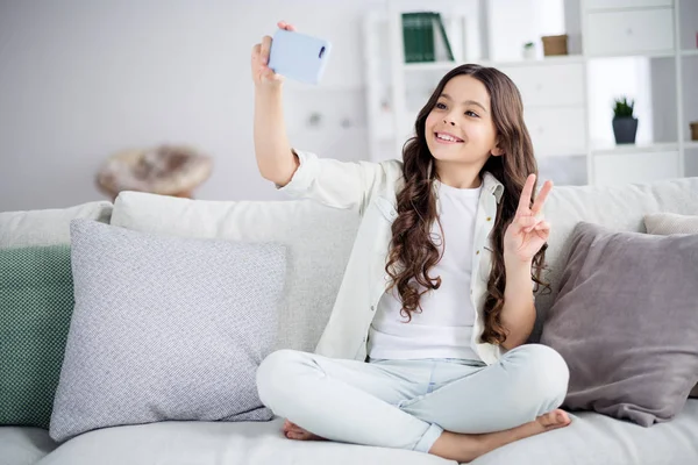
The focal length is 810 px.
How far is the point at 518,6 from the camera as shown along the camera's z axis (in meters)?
5.38

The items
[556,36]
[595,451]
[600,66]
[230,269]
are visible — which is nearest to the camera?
[595,451]

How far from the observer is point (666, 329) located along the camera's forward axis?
160 centimetres

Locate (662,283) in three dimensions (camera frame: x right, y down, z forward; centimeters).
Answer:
(64, 10, 164)

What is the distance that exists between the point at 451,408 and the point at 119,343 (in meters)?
0.68

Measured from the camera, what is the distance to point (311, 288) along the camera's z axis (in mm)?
1906

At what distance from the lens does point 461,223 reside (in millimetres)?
1848

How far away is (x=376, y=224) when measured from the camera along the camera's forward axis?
1812 millimetres

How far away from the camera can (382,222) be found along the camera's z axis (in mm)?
1813

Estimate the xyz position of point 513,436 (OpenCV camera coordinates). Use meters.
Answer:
(0.31, 0.39, 1.54)

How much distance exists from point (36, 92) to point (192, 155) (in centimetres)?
111

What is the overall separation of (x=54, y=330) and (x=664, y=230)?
1377 mm

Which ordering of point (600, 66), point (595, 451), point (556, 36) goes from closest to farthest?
point (595, 451) < point (556, 36) < point (600, 66)

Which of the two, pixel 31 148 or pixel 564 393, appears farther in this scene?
pixel 31 148

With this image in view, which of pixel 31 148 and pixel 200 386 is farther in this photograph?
pixel 31 148

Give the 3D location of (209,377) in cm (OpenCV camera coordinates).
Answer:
(-29, 30, 167)

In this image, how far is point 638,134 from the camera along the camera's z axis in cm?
498

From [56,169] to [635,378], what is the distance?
4.54 m

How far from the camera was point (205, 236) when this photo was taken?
1.97 m

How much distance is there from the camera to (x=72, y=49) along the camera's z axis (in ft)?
17.5

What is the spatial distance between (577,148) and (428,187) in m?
2.50

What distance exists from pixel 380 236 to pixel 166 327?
19.8 inches

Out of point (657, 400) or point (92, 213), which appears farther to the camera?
point (92, 213)
